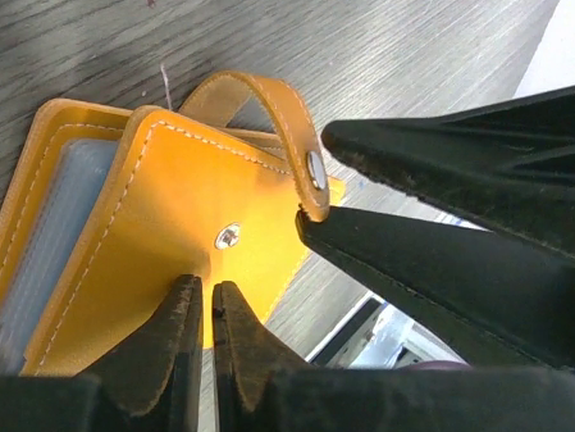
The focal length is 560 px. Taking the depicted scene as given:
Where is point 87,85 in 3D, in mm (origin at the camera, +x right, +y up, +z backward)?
(-40, 26, -106)

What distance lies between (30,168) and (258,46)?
0.238 ft

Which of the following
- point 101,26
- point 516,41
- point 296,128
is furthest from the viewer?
point 516,41

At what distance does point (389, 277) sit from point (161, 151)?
59mm

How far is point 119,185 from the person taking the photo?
0.10 meters

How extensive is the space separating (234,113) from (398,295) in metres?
0.06

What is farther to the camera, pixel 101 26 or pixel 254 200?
pixel 254 200

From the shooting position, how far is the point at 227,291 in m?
0.12

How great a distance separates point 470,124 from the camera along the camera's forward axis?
5.44 inches

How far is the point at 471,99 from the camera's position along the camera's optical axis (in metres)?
0.37

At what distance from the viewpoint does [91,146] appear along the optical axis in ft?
0.34

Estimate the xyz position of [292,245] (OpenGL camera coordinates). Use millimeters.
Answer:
(1, -9, -178)

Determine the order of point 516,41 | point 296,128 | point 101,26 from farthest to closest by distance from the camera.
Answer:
point 516,41, point 296,128, point 101,26

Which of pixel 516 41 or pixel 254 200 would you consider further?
pixel 516 41

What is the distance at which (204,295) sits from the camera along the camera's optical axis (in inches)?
5.84

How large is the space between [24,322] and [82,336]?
12mm

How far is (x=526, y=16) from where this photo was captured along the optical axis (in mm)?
371

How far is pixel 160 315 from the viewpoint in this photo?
0.10 metres

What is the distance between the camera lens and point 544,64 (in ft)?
1.58

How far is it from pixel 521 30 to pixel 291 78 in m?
0.27

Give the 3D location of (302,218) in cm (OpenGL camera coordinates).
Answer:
(0.3, -0.1, -14.2)

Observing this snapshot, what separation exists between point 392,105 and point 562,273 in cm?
13.7

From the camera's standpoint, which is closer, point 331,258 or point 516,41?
point 331,258
